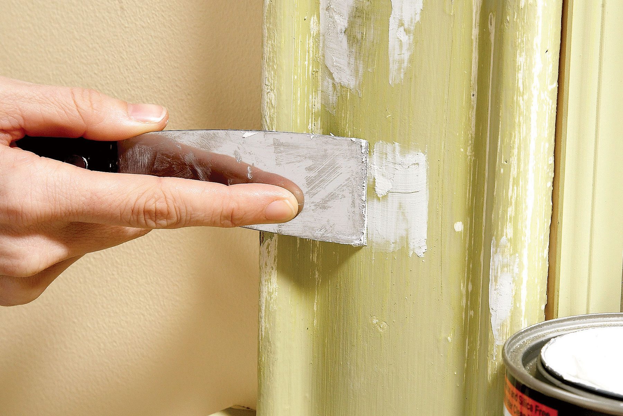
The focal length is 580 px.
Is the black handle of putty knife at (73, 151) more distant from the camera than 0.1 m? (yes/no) yes
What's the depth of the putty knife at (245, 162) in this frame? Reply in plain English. Estimated at 0.198 m.
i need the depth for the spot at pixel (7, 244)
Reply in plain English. Around 0.210 m.
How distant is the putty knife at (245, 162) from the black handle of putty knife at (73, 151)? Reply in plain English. roughly 0.073 m
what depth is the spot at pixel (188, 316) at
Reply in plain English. 0.277 m.
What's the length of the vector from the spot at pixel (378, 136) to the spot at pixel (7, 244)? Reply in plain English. Around 0.138 m, point to point.
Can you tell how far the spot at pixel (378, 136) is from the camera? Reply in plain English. 0.198 m or so.
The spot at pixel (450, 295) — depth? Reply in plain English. 0.192 m, roughly.
